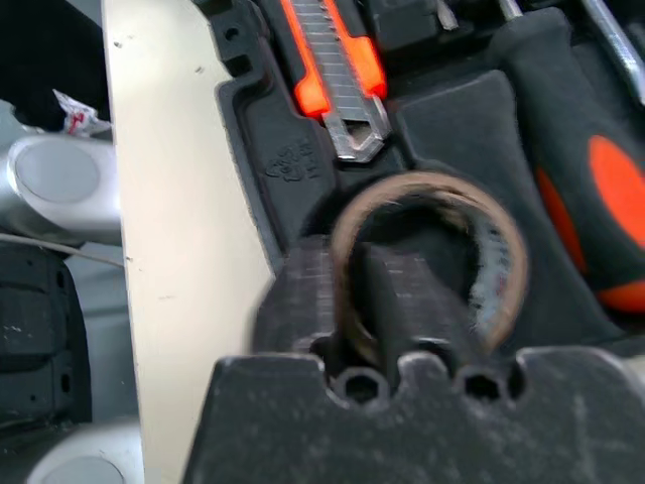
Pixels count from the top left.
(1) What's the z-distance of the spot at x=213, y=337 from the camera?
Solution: Looks like 13.5 cm.
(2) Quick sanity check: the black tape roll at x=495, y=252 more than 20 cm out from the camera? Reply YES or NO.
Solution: NO
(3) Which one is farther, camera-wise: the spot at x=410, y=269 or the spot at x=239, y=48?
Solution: The spot at x=239, y=48, I'd say.
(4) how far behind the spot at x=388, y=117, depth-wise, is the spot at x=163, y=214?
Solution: 2.6 cm.
